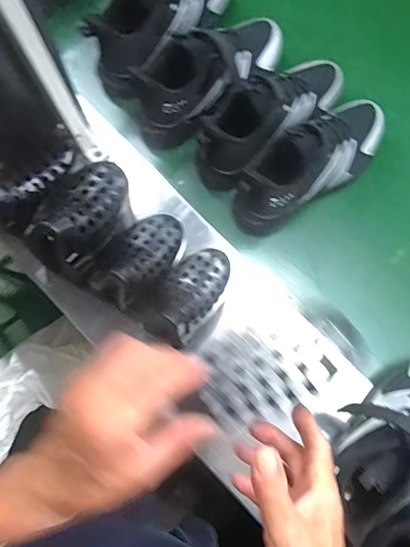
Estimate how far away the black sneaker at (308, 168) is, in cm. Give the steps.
Opposite edges: (232, 215), (384, 114)
Physical span parallel to the image plane ≈ 26.0 cm
Span in the image = √((384 - 232)² + (215 - 114)²) = 182 px
Focal length ≈ 440 px
Distance = focal length · physical span / span in the image = 440 · 26.0 / 182 = 62.9 cm
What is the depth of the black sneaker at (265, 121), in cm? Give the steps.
Opposite edges: (201, 179), (337, 64)
Physical span parallel to the image plane ≈ 25.8 cm
Span in the image = √((337 - 201)² + (179 - 64)²) = 178 px
Distance = focal length · physical span / span in the image = 440 · 25.8 / 178 = 63.8 cm
